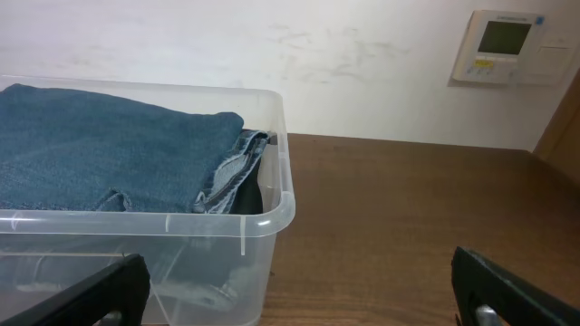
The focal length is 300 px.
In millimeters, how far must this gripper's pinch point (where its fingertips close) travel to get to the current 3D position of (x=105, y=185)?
177

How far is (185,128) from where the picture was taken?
29.3cm

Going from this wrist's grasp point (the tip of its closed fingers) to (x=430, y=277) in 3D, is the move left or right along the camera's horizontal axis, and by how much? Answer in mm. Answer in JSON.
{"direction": "right", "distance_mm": 157}

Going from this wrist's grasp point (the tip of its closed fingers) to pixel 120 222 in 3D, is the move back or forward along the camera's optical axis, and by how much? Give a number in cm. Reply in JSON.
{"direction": "forward", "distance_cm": 6.4}

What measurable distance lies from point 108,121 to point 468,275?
0.31 metres

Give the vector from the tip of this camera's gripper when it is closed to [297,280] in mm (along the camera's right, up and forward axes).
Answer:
(11, -88, 209)

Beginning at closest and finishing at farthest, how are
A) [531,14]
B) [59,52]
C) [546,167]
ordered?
[531,14] < [59,52] < [546,167]

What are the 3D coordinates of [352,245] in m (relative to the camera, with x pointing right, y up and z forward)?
(0.078, -0.101, 0.355)

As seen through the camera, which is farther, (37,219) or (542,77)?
(542,77)

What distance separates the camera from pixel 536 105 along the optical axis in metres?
0.59

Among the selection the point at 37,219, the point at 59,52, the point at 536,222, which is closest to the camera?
the point at 37,219

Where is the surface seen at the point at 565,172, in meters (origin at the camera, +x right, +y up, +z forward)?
(0.553, -0.021, 0.580)

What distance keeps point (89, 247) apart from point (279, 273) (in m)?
0.18

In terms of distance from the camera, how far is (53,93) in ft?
1.07

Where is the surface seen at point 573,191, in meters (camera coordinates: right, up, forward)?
(0.514, -0.053, 0.524)

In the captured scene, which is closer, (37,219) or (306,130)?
(37,219)

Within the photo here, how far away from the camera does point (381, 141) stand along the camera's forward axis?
2.098 feet

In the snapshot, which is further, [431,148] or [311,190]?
[431,148]

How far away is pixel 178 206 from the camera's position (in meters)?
0.21

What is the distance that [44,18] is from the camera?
0.52 meters

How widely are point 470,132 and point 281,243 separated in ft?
1.67

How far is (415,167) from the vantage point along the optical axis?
547 millimetres

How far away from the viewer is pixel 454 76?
0.56m

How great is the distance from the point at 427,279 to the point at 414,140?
1.254 feet

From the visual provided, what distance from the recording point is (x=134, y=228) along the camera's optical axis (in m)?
0.16

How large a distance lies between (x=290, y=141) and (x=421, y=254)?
0.33 m

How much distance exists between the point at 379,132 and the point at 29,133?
1.856ft
